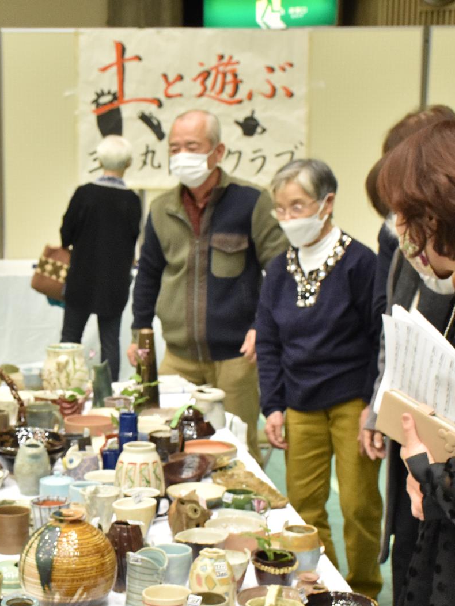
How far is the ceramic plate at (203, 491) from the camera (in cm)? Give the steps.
Endpoints: (168, 486), (221, 498)
Actual size ≈ 13.5 cm
Apparent size = √((221 - 168)² + (498 - 486)²) = 54 px
Focal length ≈ 1030 px
Distance = focal length × actual size / apparent size = 1030 × 13.5 / 54 = 257.5 cm
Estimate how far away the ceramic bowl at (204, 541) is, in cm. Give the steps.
Endpoints: (173, 538), (228, 533)
Actual size ≈ 11.6 cm
Apparent size = √((228 - 173)² + (538 - 533)²) = 55 px
Distance = focal length × actual size / apparent size = 1030 × 11.6 / 55 = 217.2 cm
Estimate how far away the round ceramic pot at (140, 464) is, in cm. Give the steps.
Endpoints: (139, 441), (139, 487)
Actual size ≈ 11.2 cm
Apparent size = 487 - 441 = 46 px
Distance = focal length × actual size / apparent size = 1030 × 11.2 / 46 = 250.8 cm
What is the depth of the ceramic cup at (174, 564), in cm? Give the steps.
Endpoints: (173, 542), (173, 584)
Actual size ≈ 8.2 cm
Apparent size = 584 - 542 = 42 px
Distance = focal length × actual size / apparent size = 1030 × 8.2 / 42 = 201.1 cm
